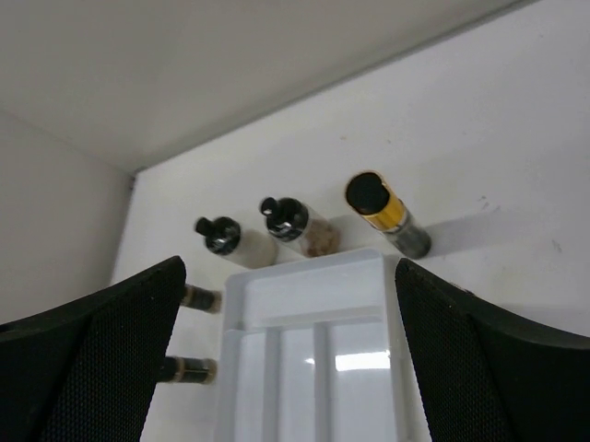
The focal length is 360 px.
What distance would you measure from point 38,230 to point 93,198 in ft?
0.503

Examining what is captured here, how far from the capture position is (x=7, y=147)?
0.776 metres

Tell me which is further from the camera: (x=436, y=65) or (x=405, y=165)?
(x=436, y=65)

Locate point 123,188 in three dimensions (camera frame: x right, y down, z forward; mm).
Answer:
(-497, -83, 992)

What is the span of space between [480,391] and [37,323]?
0.098 m

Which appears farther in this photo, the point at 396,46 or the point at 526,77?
the point at 396,46

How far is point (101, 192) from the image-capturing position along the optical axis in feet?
3.076

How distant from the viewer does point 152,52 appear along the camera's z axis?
2.083ft

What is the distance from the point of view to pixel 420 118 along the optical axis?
54.6cm

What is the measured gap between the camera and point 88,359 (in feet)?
0.273

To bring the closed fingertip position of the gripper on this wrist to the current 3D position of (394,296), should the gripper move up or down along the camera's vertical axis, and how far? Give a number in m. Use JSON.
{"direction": "down", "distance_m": 0.080}

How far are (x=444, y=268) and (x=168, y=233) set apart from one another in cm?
58.6

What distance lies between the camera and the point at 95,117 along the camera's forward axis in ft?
2.612

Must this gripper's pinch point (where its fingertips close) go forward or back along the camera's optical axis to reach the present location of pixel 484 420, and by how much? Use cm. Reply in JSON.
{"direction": "back", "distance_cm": 7.3}

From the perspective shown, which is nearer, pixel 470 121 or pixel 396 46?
pixel 470 121

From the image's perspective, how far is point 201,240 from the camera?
28.38 inches

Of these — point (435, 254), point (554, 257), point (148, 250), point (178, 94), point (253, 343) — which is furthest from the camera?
point (148, 250)

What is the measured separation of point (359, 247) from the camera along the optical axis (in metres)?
0.521

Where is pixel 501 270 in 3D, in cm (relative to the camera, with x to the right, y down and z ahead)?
(22.7, 5.9, 41.0)

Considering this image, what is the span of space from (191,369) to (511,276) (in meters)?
0.458

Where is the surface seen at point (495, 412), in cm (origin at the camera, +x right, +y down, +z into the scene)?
(3.8, 3.9, 7.1)

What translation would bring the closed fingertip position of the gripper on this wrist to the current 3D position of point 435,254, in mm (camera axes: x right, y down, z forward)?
(173, 27, 308)

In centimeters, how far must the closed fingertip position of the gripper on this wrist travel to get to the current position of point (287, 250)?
44.5

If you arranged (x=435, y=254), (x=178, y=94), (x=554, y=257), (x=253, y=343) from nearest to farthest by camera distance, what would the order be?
(x=554, y=257), (x=435, y=254), (x=253, y=343), (x=178, y=94)

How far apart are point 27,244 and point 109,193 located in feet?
0.769

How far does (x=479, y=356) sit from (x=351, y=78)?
655 millimetres

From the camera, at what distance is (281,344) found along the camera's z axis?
1.736 ft
